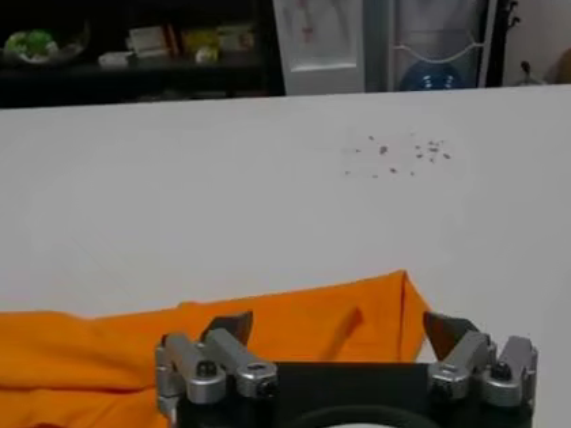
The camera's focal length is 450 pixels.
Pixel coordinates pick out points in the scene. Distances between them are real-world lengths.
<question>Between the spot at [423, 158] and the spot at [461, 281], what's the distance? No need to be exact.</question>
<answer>18 centimeters</answer>
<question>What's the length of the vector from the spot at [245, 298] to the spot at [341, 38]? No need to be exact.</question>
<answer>138 centimeters</answer>
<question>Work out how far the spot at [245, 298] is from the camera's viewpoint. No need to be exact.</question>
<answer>36 centimeters</answer>
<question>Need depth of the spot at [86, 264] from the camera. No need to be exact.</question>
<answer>42 centimeters</answer>
